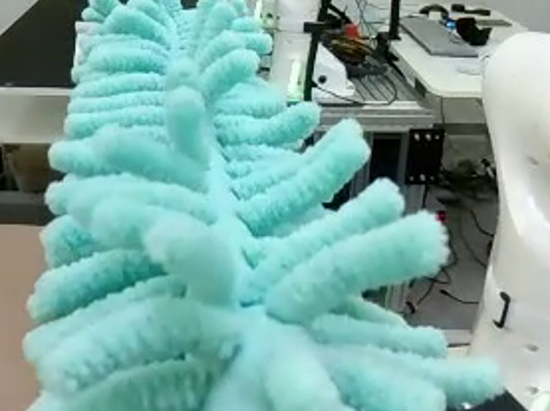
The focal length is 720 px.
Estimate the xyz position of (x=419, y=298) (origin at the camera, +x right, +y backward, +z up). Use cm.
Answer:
(48.1, -234.5, -31.1)

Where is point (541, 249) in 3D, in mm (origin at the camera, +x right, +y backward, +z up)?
(234, -604, -42)

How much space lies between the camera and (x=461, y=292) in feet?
7.780

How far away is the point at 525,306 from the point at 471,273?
1920mm

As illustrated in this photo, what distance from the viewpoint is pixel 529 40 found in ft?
1.966

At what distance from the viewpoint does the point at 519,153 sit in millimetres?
616

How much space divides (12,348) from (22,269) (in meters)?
0.128

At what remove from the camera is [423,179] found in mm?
1845

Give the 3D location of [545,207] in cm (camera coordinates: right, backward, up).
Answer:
(23.9, -60.8, -0.6)

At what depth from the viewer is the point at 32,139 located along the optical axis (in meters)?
1.603

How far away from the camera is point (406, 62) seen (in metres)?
1.910

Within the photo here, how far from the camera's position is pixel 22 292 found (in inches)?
25.54

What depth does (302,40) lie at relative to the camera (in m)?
1.701

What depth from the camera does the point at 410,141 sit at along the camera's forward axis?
1.827 meters
